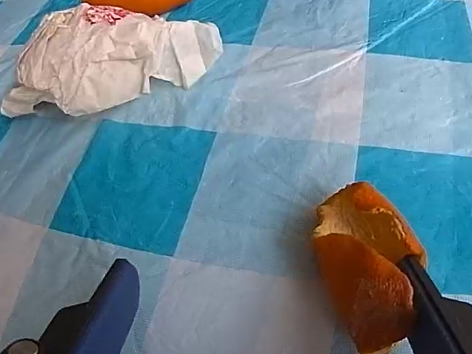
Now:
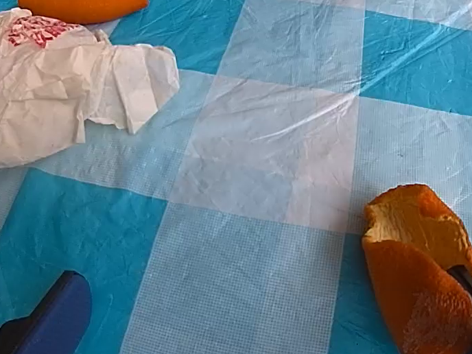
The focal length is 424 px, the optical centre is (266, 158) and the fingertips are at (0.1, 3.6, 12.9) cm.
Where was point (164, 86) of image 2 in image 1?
[210, 51]
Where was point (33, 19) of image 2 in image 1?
[102, 7]
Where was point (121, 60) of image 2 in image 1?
[177, 31]
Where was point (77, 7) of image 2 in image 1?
[135, 1]
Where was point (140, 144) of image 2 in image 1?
[194, 94]
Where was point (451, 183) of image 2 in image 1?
[444, 108]
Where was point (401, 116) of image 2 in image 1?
[401, 65]
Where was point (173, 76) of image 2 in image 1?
[217, 43]
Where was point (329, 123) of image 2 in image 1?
[343, 72]
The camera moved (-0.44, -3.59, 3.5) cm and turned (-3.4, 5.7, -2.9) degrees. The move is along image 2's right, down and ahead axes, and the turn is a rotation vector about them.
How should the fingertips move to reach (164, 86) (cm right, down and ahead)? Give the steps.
Same point in image 1: (210, 51)
Lens distortion: small
With the camera's turn undone = (210, 51) rotated by (3.4, -5.7, 2.9) degrees = (171, 18)
Parallax in y = 18 - 86 = -68 px
Pixels from centre = 18 - 158 = -140 px
Depth = (focal length · move down - pixels from centre · move ahead) / parallax = (424 · (-3.59) - (-140) · 3.5) / (-68) = (-1522.16 - (-490)) / (-68) = -1032.16 / (-68) = 15.2 cm
Right of the camera ≈ -3.8 cm
Down from the camera ≈ -2.6 cm
Offset = (right, down, depth) - fingertips = (-3.8, -2.6, 15.2) - (0.1, 3.6, 12.9) = (-3.9, -6.2, 2.3) cm
Would the fingertips close on that exact spot? no
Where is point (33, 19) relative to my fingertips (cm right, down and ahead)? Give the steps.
Same point in image 1: (102, 7)
Lens distortion: significant, but it mostly cancels in the depth
With the camera's turn undone = (102, 7) rotated by (3.4, -5.7, 2.9) degrees = (56, -39)
Parallax in y = -39 - 19 = -58 px
Pixels from centre = -39 - 158 = -197 px
Depth = (focal length · move down - pixels from centre · move ahead) / parallax = (424 · (-3.59) - (-197) · 3.5) / (-58) = (-1522.16 - (-689.5)) / (-58) = -832.66 / (-58) = 14.4 cm
Right of the camera ≈ -9.3 cm
Down from the camera ≈ -5.5 cm
Offset = (right, down, depth) - fingertips = (-9.3, -5.5, 14.4) - (0.1, 3.6, 12.9) = (-9.4, -9.1, 1.5) cm
Would the fingertips close on that exact spot? no
